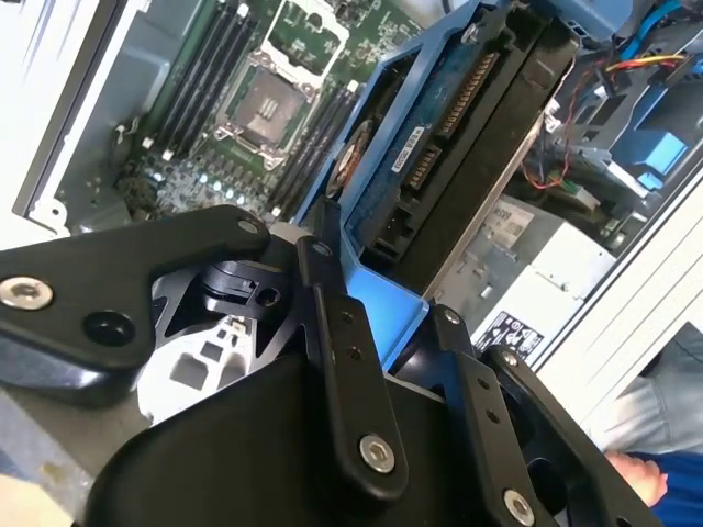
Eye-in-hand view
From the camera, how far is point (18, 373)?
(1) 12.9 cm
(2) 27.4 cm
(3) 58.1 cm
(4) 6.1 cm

(4)

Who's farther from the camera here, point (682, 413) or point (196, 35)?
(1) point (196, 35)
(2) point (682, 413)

(2)

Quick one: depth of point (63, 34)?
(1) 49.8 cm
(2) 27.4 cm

(2)

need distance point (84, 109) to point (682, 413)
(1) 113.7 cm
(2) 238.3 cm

(1)

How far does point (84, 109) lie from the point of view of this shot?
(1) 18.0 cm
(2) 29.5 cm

(2)

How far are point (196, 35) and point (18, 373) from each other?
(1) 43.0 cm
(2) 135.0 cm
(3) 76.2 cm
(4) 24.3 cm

(1)

